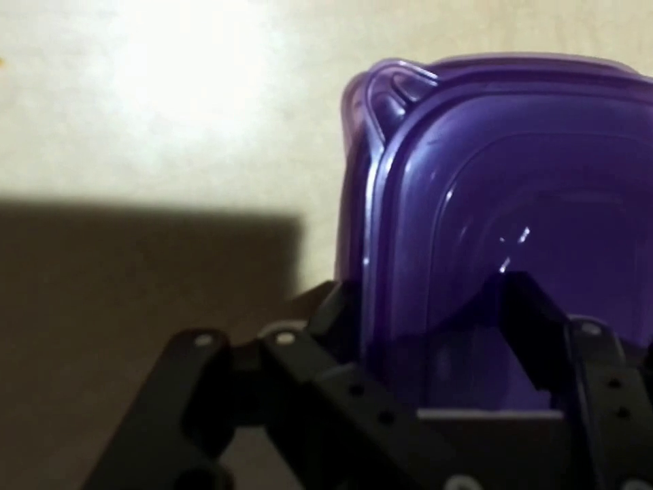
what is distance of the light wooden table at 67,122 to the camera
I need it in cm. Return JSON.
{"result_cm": 13.0}

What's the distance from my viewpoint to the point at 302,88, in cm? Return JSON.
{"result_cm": 15.4}

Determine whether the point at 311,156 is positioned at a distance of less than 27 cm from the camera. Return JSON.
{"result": true}

